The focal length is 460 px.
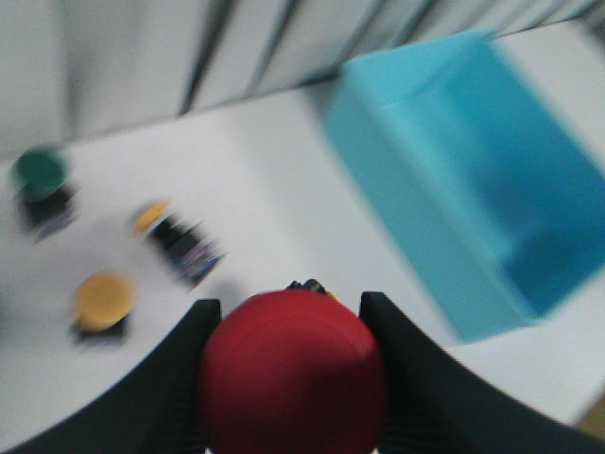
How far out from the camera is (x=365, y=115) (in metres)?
0.48

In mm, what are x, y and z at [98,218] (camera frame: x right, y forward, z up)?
(-185, 422, -11)

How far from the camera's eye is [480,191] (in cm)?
58.9

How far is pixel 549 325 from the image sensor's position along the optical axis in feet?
1.72

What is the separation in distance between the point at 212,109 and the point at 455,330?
353mm

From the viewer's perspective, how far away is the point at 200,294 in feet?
1.37

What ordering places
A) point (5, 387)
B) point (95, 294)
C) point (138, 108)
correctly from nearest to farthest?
point (95, 294) → point (5, 387) → point (138, 108)

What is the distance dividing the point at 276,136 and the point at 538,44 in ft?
1.83

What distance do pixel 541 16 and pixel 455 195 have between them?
1.515 feet

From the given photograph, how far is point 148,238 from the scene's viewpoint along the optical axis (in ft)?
1.40

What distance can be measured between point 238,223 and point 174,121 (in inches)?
5.36

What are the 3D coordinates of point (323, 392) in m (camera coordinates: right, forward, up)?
(0.004, 0.082, -0.033)

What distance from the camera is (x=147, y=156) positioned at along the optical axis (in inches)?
18.53

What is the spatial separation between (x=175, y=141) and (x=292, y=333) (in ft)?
1.43

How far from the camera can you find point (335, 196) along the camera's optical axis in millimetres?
519

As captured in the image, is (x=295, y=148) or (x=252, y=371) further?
(x=295, y=148)

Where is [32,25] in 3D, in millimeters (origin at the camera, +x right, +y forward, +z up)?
(-179, 310, 120)

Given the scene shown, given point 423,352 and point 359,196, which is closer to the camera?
point 423,352

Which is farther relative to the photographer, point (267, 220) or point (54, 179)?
point (267, 220)

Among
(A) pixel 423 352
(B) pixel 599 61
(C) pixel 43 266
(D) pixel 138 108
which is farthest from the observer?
(B) pixel 599 61

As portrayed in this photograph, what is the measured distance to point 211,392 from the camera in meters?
0.08

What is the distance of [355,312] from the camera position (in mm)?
458
